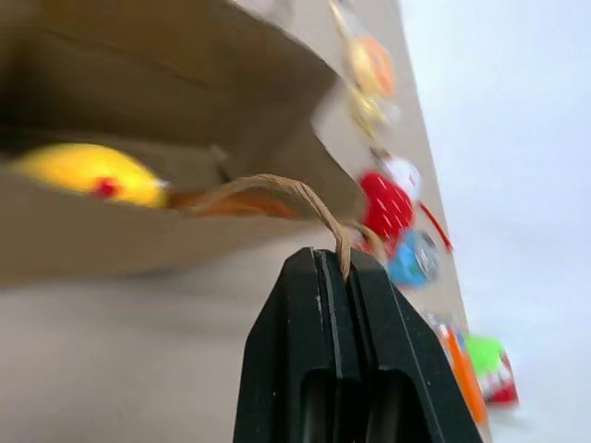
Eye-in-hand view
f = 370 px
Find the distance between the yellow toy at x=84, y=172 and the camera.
The depth is 18.3 centimetres.
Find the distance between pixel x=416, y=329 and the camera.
The depth is 6.5 centimetres.
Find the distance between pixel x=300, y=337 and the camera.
The depth is 6.0 centimetres.
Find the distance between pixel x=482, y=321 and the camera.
The depth is 57.5 centimetres.
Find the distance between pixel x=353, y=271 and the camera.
The depth is 7.6 centimetres.
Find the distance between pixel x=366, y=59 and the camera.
The depth is 51.3 centimetres.
